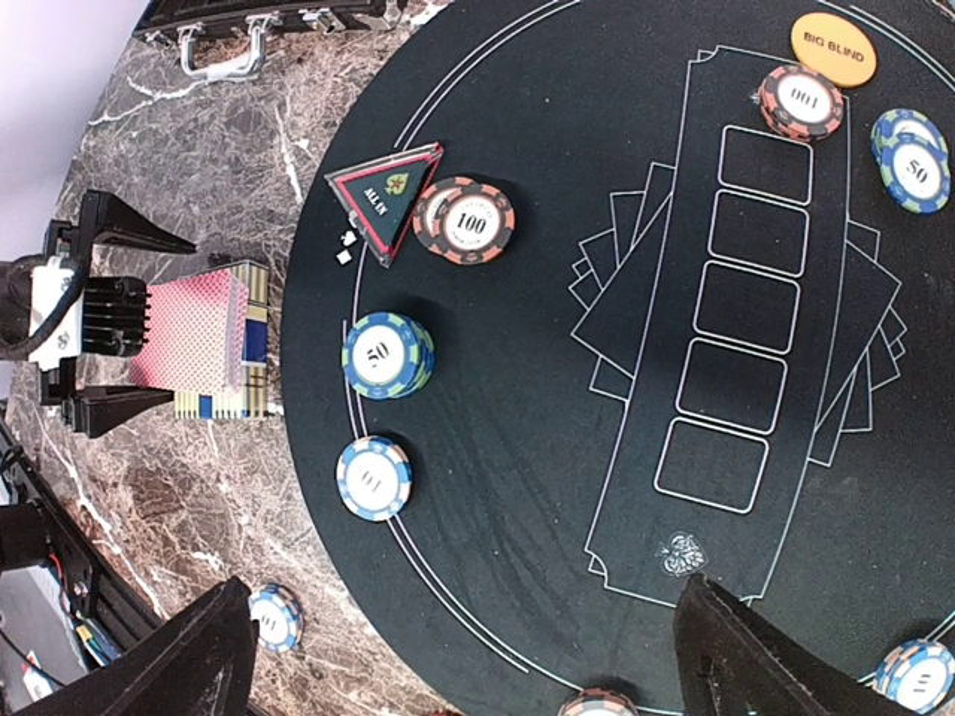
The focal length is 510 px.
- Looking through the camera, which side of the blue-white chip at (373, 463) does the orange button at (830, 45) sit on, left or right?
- Right.
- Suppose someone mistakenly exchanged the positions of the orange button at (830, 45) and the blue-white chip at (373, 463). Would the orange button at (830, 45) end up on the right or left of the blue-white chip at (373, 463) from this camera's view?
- Left.
